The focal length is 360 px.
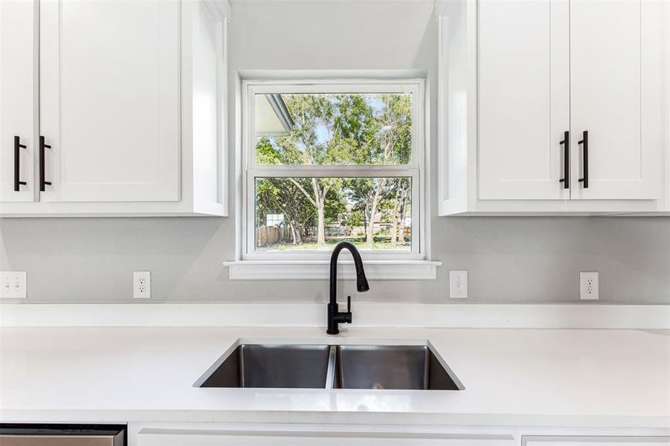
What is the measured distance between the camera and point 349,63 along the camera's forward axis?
1.62 meters

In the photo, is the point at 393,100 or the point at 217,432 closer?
the point at 217,432

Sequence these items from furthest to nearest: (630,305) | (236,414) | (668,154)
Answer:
(630,305) > (668,154) > (236,414)

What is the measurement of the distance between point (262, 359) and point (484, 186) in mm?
1050

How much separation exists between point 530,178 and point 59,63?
1684 millimetres

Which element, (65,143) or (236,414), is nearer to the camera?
(236,414)

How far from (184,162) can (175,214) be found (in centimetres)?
26

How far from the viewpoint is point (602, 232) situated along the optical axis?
1565 mm

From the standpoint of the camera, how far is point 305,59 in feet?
5.31

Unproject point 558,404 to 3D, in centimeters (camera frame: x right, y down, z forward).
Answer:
(56, 45, 90)

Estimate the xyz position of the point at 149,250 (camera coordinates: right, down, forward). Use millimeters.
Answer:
(-823, 120, 1604)

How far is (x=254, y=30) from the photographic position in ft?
5.28

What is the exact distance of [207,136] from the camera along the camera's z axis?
1431 millimetres

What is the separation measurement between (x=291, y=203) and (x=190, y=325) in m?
0.70

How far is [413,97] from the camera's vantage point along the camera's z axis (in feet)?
5.58

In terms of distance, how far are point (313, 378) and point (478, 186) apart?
3.09 feet

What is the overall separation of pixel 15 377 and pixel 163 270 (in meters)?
0.63

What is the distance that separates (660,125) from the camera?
1231mm

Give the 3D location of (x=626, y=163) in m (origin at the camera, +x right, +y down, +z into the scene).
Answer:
(0.99, -0.20, 1.24)

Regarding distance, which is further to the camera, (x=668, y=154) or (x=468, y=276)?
(x=468, y=276)

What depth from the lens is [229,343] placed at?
1.37 metres

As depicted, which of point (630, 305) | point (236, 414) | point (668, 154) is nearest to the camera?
point (236, 414)

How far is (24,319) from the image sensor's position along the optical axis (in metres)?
1.58
